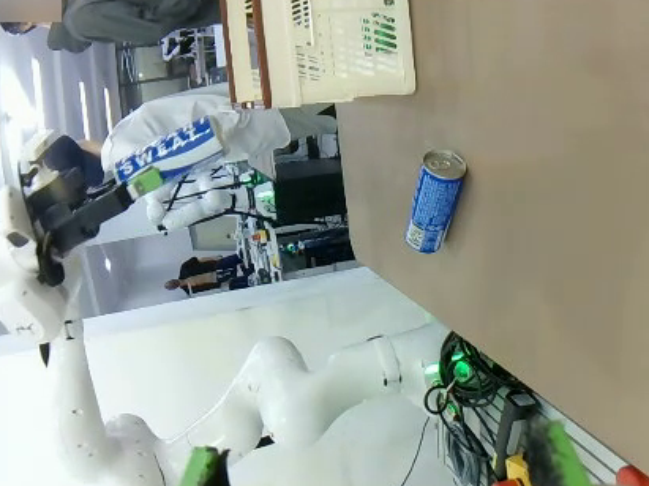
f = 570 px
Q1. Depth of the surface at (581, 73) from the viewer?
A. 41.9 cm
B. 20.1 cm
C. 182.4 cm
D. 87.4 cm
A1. A.

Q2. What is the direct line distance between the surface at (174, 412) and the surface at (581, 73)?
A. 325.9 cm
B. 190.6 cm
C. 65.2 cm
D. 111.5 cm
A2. B.

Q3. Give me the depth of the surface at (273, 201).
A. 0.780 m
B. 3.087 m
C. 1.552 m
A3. B.

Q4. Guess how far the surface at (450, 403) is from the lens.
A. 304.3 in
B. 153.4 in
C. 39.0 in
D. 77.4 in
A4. C.

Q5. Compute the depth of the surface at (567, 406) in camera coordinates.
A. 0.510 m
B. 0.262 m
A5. A.

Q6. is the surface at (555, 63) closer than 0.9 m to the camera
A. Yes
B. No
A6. A.

